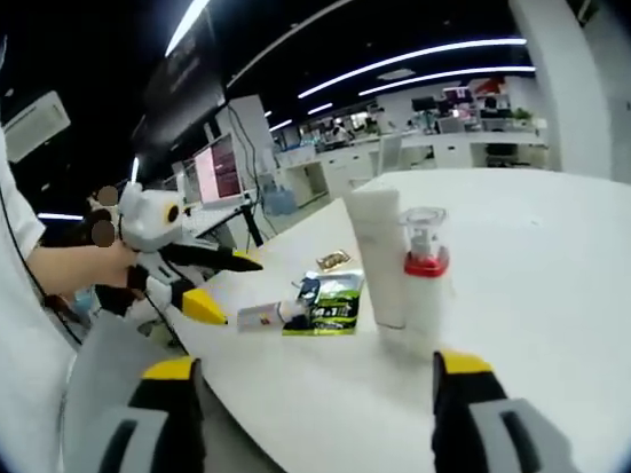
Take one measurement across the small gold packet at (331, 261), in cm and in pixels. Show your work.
Physical size: about 6.7 cm
Edges: (320, 266), (348, 254)
Apparent size = sqrt((348 - 320)^2 + (266 - 254)^2) = 30 px
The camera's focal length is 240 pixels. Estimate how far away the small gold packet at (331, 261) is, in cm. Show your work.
Depth = focal length * physical size / apparent size = 240 * 6.7 / 30 = 53.6 cm
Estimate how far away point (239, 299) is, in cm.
47.8
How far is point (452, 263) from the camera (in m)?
0.368
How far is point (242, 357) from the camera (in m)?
0.320
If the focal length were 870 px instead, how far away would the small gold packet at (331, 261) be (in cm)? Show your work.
Depth = focal length * physical size / apparent size = 870 * 6.7 / 30 = 194.3 cm
